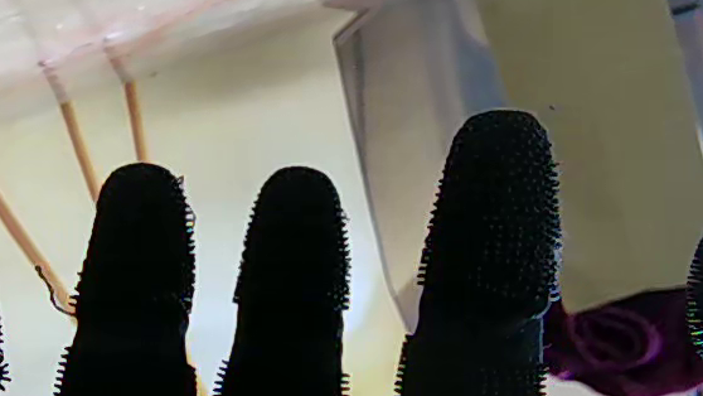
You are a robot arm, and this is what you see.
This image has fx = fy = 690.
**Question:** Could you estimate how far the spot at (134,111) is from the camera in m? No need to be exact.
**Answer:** 0.63

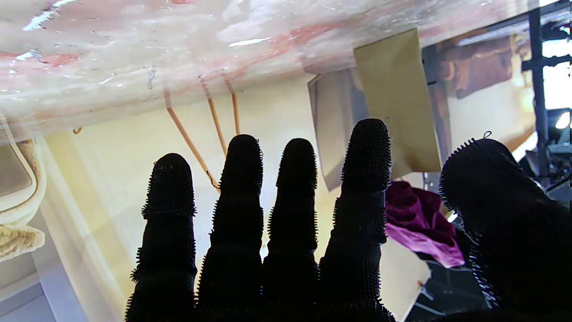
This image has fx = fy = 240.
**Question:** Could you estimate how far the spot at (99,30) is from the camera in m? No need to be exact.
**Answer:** 0.13

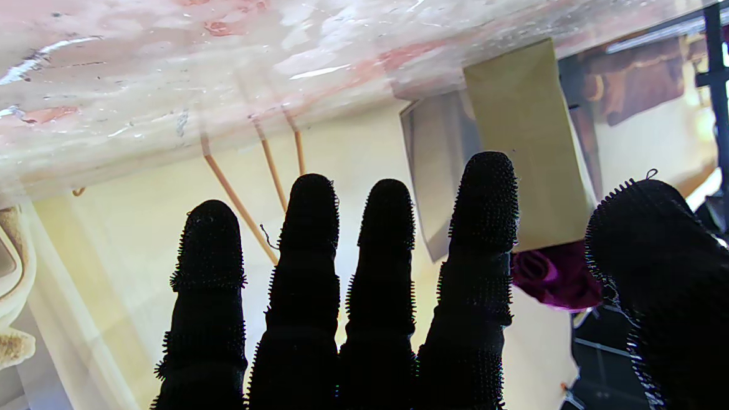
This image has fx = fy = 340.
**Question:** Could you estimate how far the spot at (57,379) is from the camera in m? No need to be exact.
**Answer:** 0.44

